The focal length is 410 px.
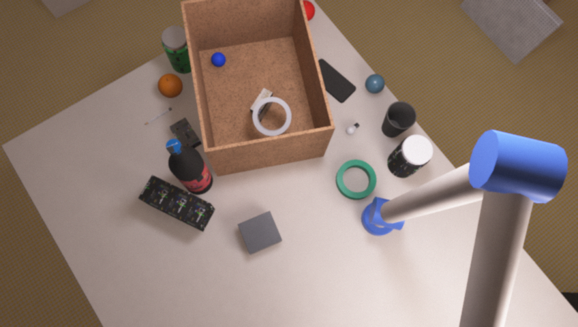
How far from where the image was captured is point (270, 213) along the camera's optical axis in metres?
1.054

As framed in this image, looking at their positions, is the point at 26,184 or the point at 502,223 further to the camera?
the point at 26,184

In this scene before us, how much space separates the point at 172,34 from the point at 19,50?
159.5 cm

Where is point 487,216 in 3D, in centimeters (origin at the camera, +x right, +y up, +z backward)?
(23.2, -6.2, -47.7)

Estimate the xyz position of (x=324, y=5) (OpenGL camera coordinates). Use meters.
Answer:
(0.201, 0.902, -2.333)

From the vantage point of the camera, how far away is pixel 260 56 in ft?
4.015

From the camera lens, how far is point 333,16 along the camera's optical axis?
2316 millimetres

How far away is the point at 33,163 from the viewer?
3.634ft

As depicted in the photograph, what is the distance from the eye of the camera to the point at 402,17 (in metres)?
2.332

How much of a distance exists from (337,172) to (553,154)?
0.694 metres

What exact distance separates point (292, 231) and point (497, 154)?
0.713 meters

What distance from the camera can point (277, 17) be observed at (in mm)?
1142

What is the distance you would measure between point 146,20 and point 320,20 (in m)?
1.374

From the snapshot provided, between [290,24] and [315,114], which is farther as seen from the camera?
[290,24]

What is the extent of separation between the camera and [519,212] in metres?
0.455

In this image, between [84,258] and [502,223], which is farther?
[84,258]

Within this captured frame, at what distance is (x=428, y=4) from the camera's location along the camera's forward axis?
7.755 feet
